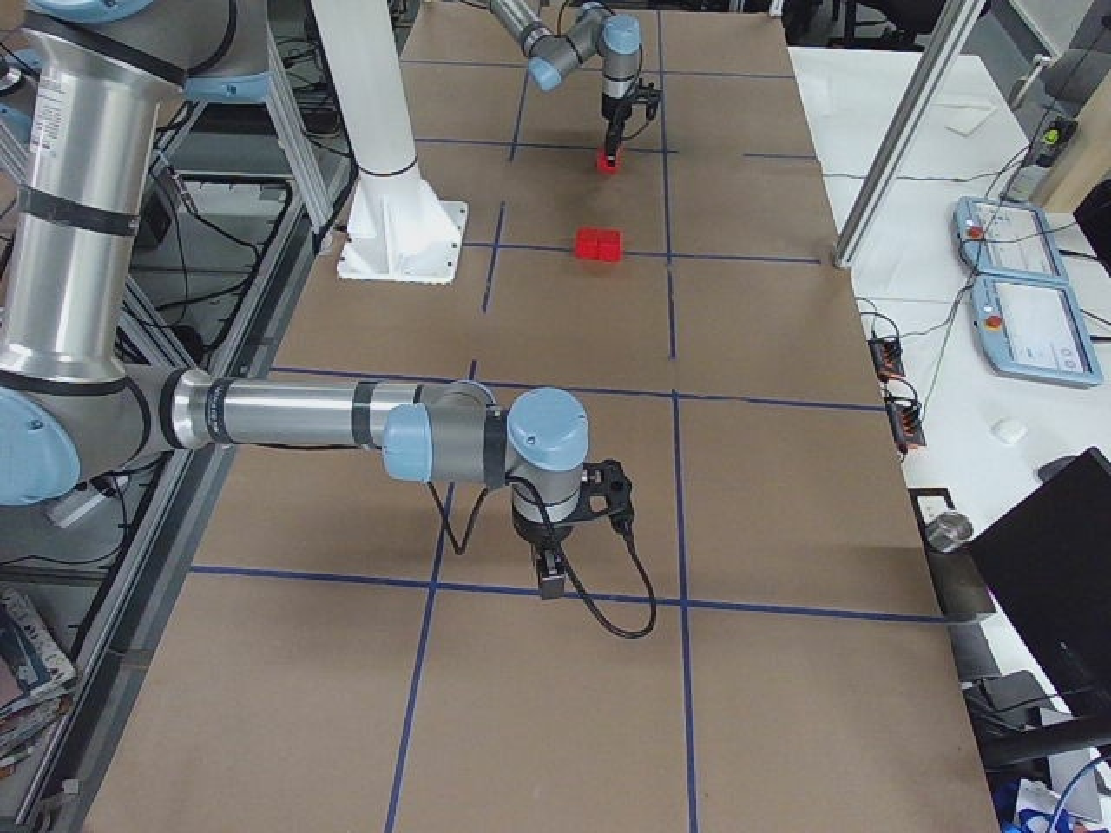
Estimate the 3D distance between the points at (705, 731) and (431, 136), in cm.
155.6
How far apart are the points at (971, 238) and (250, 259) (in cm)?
240.4
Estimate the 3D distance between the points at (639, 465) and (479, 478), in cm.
58.9
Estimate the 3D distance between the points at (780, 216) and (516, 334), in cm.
73.5
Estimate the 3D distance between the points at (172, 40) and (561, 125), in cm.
136.0
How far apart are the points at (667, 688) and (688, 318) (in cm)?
74.2
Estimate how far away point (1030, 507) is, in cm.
88.9
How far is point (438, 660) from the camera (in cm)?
96.1
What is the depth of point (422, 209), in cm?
137.6
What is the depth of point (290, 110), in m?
1.23
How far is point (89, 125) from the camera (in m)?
0.54
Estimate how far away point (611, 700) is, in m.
0.93
